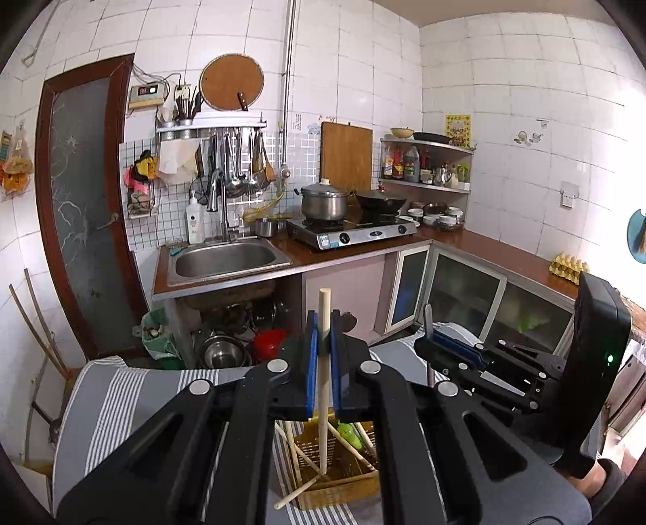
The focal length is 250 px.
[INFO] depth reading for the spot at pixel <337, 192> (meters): 1.2
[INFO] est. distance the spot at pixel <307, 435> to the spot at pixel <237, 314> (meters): 1.2
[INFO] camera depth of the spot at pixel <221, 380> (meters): 0.4
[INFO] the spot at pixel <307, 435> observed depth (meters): 0.2
